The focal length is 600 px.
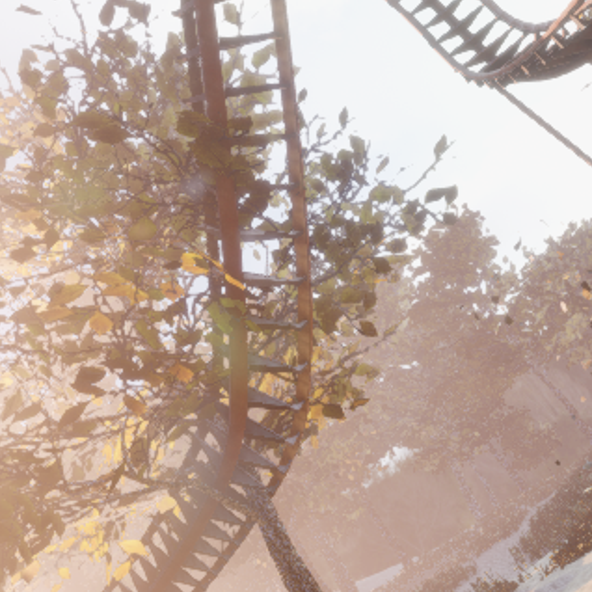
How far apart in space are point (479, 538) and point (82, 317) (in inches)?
2429

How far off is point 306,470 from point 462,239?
96.0 ft

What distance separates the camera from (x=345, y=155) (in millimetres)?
12340

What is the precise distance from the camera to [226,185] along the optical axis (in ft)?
34.8

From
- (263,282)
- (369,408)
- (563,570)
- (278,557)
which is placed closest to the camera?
(263,282)

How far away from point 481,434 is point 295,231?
7810 cm

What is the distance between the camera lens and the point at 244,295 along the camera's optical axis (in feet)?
37.9

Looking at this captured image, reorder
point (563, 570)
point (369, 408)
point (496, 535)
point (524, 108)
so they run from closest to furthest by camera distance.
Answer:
1. point (524, 108)
2. point (563, 570)
3. point (496, 535)
4. point (369, 408)

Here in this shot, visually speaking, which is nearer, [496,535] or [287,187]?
[287,187]

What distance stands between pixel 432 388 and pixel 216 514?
63.2 m

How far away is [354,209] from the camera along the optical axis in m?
14.7

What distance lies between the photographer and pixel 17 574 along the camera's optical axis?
57.0 ft

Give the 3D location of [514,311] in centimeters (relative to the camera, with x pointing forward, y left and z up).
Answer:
(6087, -2113, -85)

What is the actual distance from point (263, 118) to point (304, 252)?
6981 mm

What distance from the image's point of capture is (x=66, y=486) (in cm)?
1147

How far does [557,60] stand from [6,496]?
15066mm

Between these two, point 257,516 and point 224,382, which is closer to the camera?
point 224,382

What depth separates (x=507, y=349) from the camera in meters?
60.4

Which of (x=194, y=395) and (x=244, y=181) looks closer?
(x=244, y=181)

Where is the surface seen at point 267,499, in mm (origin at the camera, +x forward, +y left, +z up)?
(14643, 720, -4403)

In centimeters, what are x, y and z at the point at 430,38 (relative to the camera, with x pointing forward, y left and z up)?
(1918, -457, 880)

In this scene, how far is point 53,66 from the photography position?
62.5 feet

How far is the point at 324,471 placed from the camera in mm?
55096
